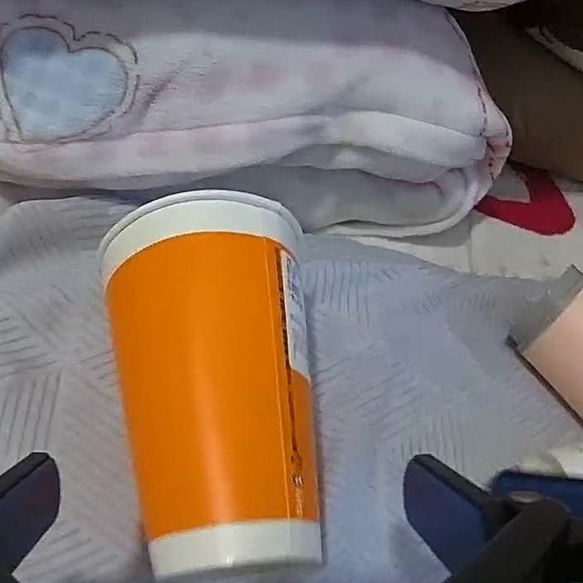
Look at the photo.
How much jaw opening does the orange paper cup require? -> That'd be about 0.067 meters.
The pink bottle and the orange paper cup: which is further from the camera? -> That's the pink bottle.
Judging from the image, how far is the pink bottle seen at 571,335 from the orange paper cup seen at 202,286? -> Estimated: 0.210 meters.
